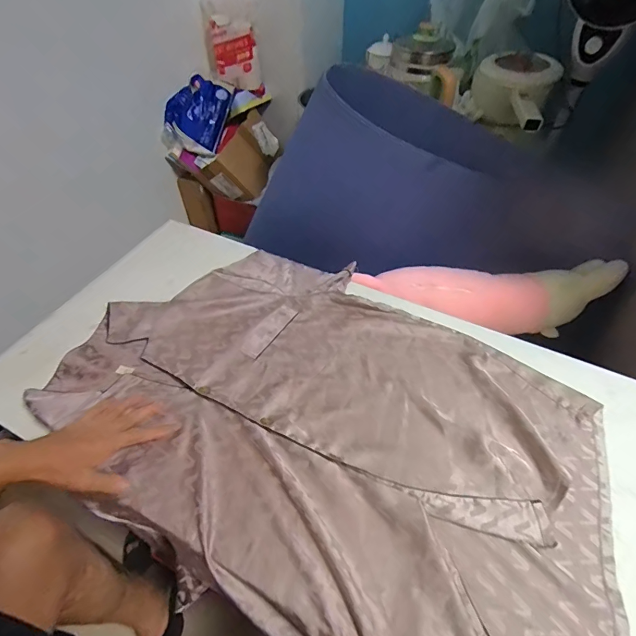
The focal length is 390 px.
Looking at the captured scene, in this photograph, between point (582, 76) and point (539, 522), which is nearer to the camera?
point (539, 522)

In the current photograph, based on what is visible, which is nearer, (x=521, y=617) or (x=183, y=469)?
(x=521, y=617)

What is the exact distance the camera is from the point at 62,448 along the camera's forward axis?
0.467 metres

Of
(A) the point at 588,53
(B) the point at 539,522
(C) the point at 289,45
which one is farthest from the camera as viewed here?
(C) the point at 289,45

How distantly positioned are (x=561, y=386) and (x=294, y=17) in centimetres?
113.9

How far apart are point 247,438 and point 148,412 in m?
0.150

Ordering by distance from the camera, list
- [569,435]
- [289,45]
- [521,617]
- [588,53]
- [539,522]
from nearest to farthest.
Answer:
[521,617], [539,522], [569,435], [588,53], [289,45]

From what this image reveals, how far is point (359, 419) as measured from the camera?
56.7 cm

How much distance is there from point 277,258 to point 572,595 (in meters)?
0.649

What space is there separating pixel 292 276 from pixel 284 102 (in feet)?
2.737

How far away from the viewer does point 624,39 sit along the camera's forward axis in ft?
2.857

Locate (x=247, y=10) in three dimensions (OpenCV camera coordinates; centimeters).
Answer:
(-19.2, -83.9, 107.3)

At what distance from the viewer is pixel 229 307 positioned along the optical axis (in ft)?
2.284

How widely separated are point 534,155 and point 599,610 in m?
0.888

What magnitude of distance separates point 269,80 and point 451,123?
64.8 centimetres

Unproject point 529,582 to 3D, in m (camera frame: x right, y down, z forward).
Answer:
(0.237, 0.295, 0.440)

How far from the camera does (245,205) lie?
1325 millimetres

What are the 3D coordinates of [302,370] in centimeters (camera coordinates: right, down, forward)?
(-2.4, 8.2, 61.6)

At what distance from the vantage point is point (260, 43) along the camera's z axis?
3.708ft

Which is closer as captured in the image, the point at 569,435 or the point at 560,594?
the point at 560,594

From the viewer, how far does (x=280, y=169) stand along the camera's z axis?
2.704 feet

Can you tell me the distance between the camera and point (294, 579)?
443mm

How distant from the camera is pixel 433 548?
447 mm
